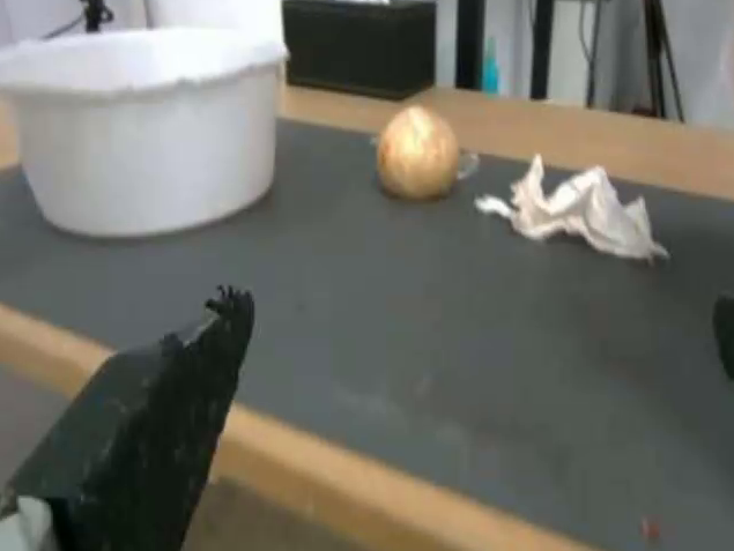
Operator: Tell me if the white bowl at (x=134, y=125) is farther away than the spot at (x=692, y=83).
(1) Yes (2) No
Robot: 2
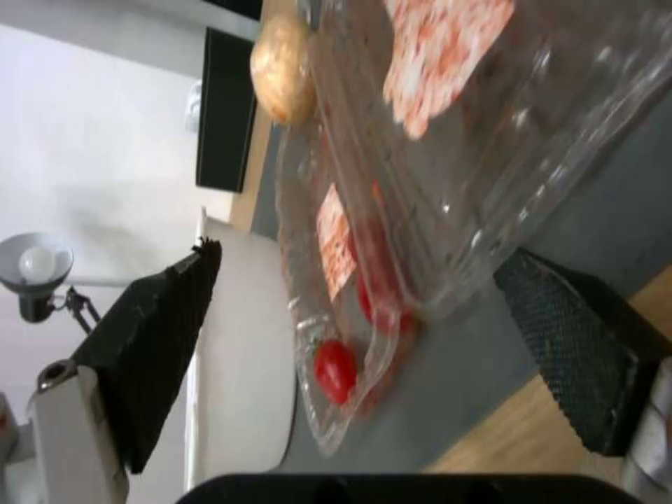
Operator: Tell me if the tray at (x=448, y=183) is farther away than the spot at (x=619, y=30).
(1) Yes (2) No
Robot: 1
